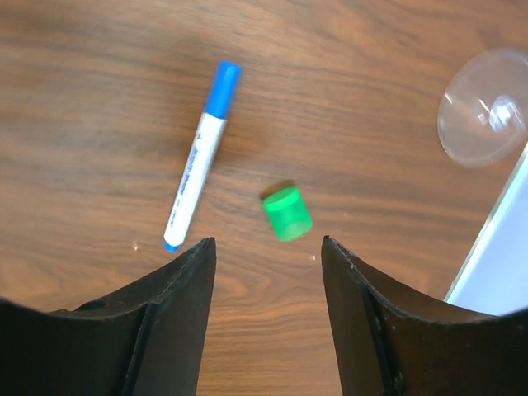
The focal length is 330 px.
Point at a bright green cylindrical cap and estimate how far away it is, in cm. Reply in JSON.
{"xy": [286, 212], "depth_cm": 21.4}
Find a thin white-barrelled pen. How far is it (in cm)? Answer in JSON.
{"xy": [198, 157], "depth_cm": 19.0}
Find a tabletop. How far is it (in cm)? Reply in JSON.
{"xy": [99, 82], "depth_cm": 17.2}
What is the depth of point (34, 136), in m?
0.176
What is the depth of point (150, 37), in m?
0.168
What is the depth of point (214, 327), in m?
0.262
